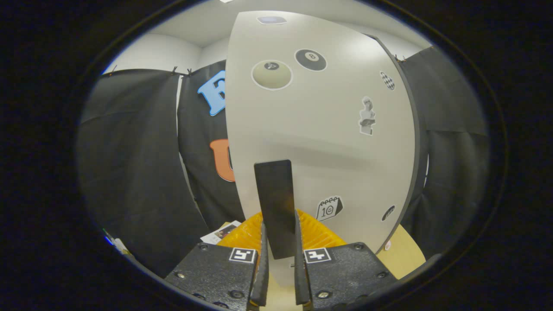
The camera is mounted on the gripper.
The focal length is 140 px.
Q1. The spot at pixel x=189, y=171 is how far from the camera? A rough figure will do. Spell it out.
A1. ninety centimetres

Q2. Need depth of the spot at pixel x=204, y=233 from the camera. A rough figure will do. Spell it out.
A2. ninety-three centimetres

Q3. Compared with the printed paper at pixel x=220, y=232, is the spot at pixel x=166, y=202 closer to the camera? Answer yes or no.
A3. no

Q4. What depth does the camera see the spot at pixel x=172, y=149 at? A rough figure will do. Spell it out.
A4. seventy-nine centimetres

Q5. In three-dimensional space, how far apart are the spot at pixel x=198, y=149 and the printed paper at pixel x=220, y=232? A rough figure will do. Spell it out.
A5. sixty-four centimetres

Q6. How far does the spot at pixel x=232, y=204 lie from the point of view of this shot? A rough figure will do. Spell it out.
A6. eighty-nine centimetres

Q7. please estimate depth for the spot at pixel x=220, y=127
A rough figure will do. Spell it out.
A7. eighty-five centimetres

